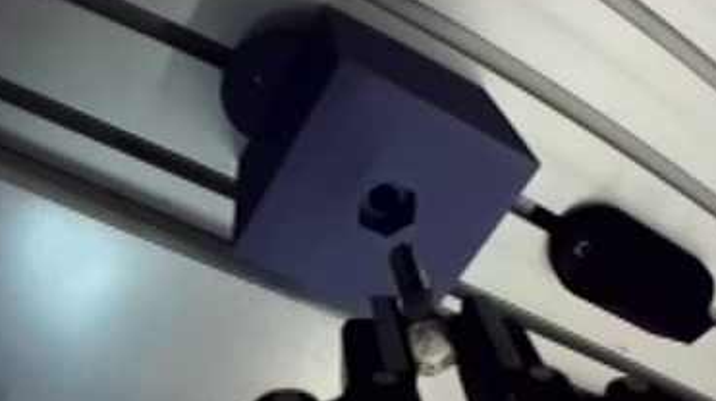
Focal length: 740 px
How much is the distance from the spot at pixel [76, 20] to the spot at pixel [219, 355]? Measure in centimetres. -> Around 16.4 centimetres.
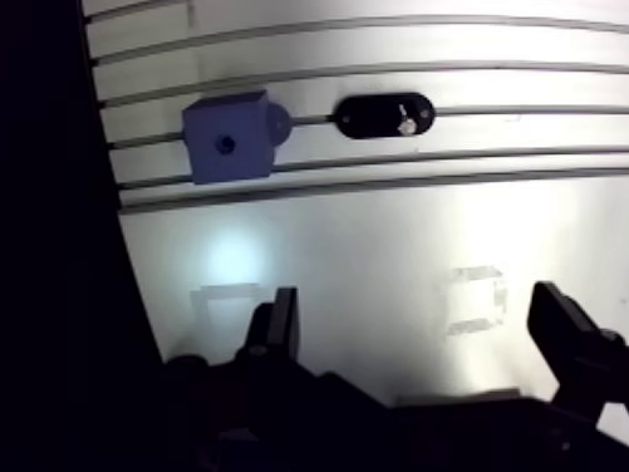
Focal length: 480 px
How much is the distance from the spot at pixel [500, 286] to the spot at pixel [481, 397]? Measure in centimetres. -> Around 19.1 centimetres.
